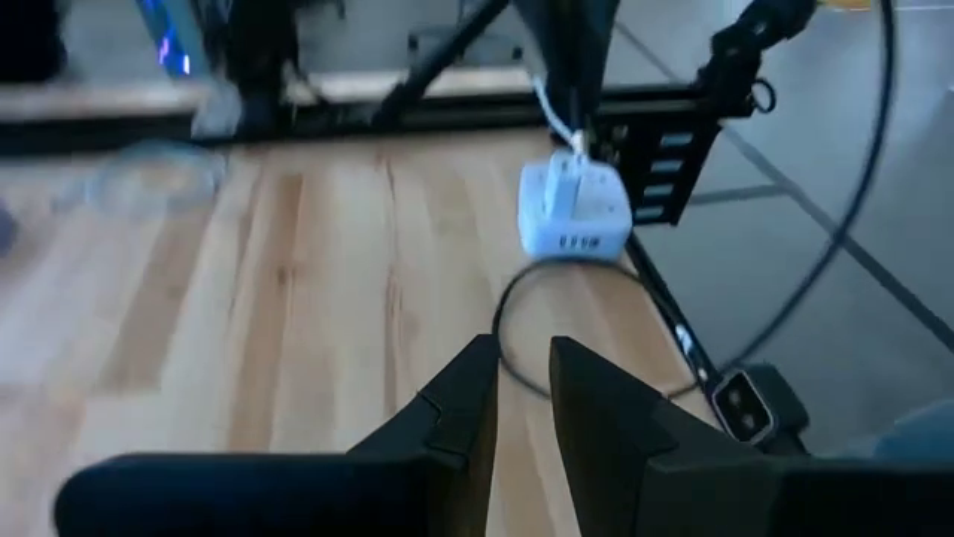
Would a 0.7 metres advance of the TCP along its approach vector fall short of the charger block at (574, 211)? Write 1 for yes and 0 for no.
0
State whether the charger block at (574, 211) appears left or right of the gripper.
right
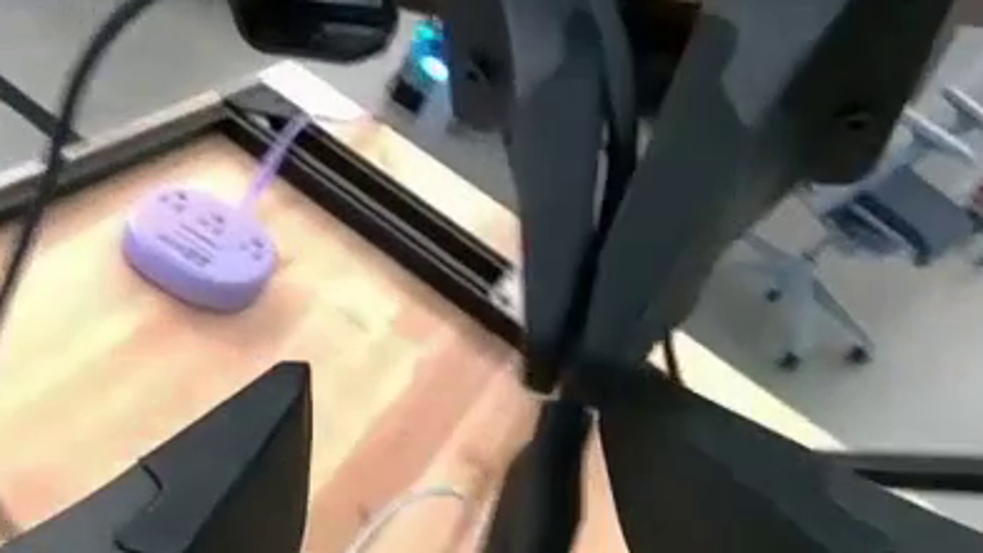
State whether the plug at (536, 511) appears left or right of the gripper.
right
